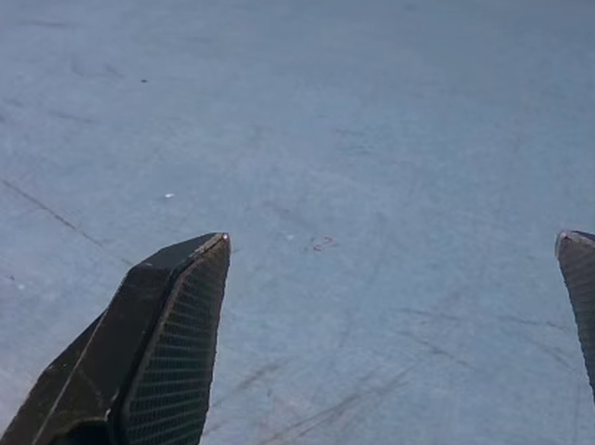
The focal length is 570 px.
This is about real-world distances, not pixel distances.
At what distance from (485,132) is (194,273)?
20.9 centimetres

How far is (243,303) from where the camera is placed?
7.65 inches

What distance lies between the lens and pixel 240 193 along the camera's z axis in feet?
0.76

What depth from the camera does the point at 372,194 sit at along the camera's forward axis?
230 mm

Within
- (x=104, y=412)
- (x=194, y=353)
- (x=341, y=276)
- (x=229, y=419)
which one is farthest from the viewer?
(x=341, y=276)

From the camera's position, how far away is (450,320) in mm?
189

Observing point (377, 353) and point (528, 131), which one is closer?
point (377, 353)

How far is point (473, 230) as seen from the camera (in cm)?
21.7

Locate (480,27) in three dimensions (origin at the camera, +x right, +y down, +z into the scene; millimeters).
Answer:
(111, -118, 331)

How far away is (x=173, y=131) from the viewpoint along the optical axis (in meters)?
0.26

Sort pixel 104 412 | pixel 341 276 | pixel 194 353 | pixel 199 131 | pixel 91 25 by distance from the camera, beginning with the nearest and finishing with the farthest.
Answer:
pixel 104 412 → pixel 194 353 → pixel 341 276 → pixel 199 131 → pixel 91 25

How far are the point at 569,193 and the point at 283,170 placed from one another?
0.398 feet

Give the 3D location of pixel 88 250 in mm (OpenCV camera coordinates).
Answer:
(-75, 10, 210)

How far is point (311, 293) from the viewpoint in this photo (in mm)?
197

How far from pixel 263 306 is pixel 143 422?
0.413 feet

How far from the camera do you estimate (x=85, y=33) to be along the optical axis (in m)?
0.32

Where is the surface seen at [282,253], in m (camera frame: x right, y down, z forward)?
(-0.005, 0.011, 0.210)

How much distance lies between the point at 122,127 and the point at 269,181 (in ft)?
0.25

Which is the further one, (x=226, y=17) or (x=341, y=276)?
(x=226, y=17)

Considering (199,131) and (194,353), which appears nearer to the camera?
(194,353)

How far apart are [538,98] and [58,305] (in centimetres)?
23.8

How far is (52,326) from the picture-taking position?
0.617 feet

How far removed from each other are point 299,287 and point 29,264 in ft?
0.31
